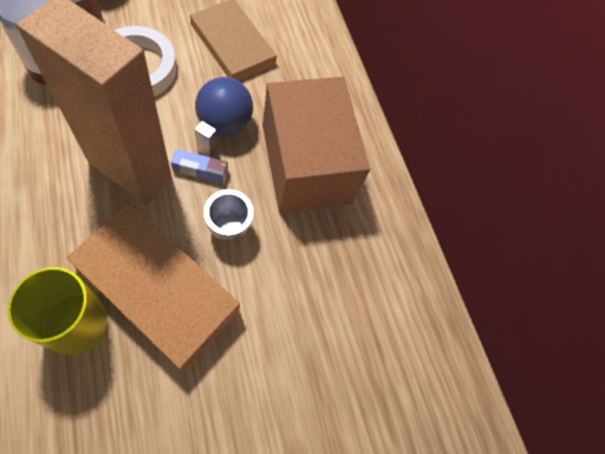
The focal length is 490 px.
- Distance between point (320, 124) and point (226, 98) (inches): 4.6
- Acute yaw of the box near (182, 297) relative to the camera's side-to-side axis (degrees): 40
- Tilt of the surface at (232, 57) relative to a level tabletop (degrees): 0
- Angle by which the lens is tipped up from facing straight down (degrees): 23
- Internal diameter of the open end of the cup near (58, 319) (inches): 2.4
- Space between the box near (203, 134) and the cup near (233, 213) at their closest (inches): 2.7
